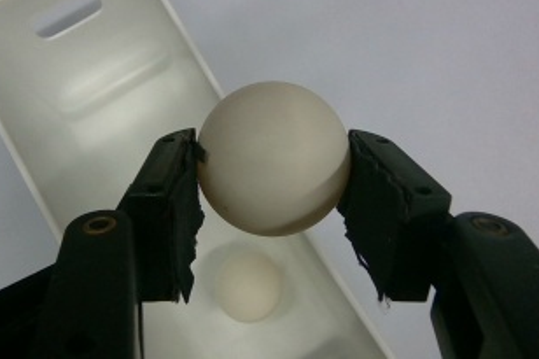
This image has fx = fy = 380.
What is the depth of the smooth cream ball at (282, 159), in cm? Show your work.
Physical size ≈ 3.6 cm
Edge pixels: (205, 159), (349, 159)
Apparent size = 349 - 205 = 144 px
Distance from the camera = focal length · physical size / apparent size = 380 · 3.6 / 144 = 9.5 cm
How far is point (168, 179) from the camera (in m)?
0.081
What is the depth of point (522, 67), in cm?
26.9
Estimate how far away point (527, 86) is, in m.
0.266
